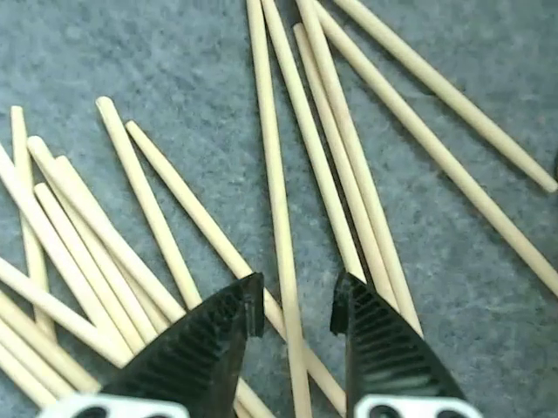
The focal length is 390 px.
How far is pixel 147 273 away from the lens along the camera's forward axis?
0.14 meters

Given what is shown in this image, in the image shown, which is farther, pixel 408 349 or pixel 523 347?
pixel 523 347

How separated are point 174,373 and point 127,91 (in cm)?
10.9

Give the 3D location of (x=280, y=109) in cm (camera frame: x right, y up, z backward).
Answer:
(-0.3, 3.8, -14.9)

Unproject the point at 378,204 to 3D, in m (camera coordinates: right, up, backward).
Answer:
(0.033, 0.002, -0.143)

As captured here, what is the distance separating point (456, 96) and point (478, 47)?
0.02 metres

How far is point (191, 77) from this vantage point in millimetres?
149

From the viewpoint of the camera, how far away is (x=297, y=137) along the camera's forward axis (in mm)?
149

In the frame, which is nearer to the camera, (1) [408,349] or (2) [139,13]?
(1) [408,349]

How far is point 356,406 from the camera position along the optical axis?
76 mm

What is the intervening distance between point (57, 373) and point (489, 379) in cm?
15.6

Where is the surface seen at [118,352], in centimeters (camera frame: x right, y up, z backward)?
(-5.9, -4.9, -13.5)

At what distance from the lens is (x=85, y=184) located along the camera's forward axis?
147mm

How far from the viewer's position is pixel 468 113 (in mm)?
148

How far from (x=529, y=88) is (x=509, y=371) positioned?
0.11m

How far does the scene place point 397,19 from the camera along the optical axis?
5.98 inches

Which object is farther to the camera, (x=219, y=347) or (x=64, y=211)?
(x=64, y=211)

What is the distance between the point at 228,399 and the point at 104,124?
109mm

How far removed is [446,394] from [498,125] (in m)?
0.11

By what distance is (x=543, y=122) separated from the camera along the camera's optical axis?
15.1cm

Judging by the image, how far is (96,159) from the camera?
14.8 cm
